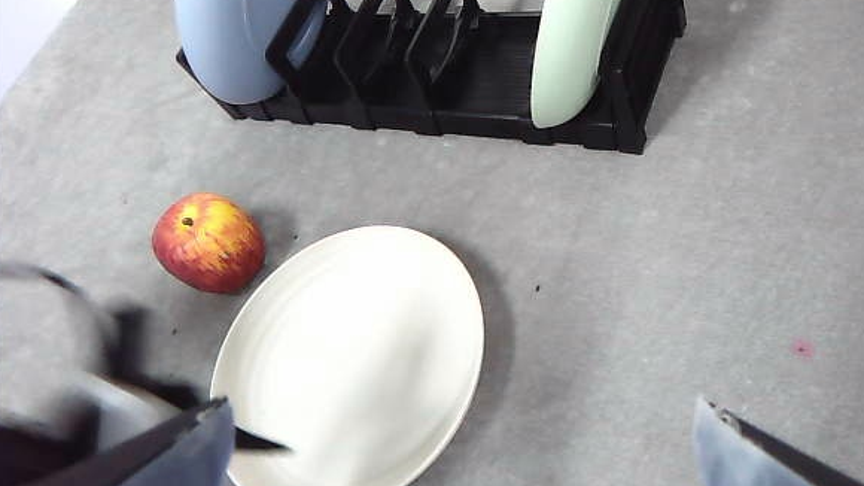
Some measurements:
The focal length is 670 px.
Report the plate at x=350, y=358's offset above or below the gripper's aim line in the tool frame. Down: 14.4 cm
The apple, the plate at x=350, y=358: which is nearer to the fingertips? Nearer: the plate
